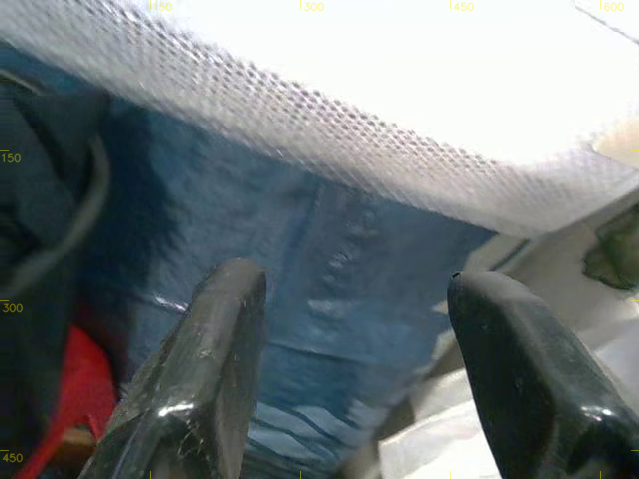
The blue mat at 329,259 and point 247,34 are 20.9 cm apart.
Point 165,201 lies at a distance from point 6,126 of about 15.2 cm.
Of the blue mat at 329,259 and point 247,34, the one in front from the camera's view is point 247,34.
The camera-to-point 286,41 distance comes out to 23.8 cm.
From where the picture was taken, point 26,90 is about 27.3 cm away.
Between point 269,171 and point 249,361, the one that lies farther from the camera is point 269,171.
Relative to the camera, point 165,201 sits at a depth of 34.1 cm.
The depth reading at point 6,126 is 19.1 cm.
